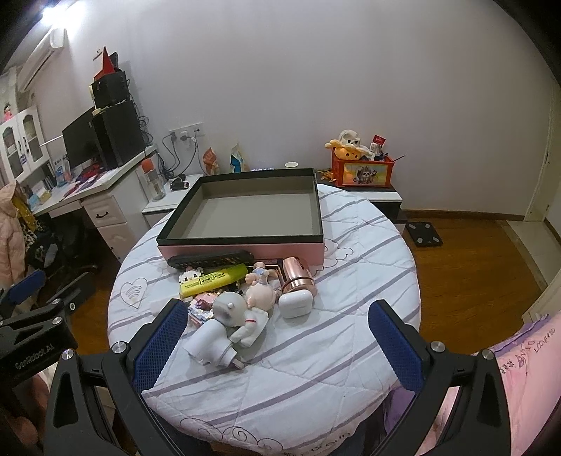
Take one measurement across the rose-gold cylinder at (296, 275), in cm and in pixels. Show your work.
Physical size ≈ 3.9 cm
Edges: (282, 275), (311, 276)
Size in the image = sqrt((311 - 282)^2 + (276 - 275)^2) = 29 px
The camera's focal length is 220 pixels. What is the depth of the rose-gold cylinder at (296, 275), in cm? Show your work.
Depth = focal length * physical size / size in the image = 220 * 3.9 / 29 = 29.6 cm
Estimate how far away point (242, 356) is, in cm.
23.7
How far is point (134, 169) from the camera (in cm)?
102.0
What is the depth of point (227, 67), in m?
0.90
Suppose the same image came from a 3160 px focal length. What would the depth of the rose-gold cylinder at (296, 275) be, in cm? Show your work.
Depth = focal length * physical size / size in the image = 3160 * 3.9 / 29 = 425.0 cm
